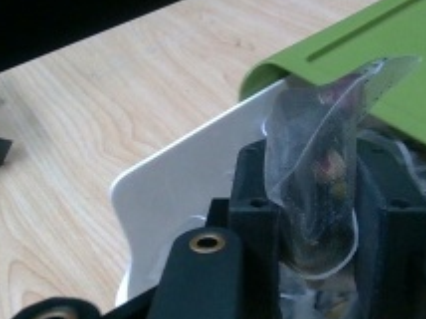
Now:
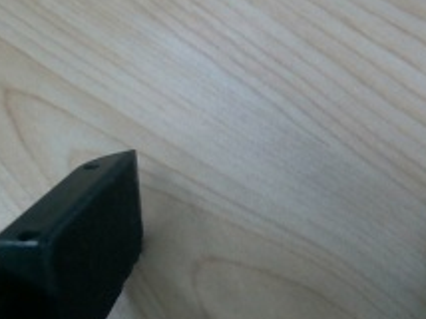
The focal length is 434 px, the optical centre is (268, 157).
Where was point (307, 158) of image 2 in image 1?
out of view
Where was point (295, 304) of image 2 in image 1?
out of view
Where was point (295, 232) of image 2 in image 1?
out of view
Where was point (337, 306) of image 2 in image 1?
out of view
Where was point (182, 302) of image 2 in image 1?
out of view
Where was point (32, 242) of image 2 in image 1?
on the gripper
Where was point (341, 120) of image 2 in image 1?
out of view
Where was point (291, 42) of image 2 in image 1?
out of view
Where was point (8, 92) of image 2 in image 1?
out of view
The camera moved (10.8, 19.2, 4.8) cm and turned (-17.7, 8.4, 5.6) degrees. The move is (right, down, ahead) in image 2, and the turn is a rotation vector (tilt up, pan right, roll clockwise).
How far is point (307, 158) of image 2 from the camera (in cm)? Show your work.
Same point in image 1: out of view, so can't triangulate
Depth ≈ 11.3 cm
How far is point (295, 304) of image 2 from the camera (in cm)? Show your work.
Same point in image 1: out of view, so can't triangulate
Depth ≈ 9.7 cm
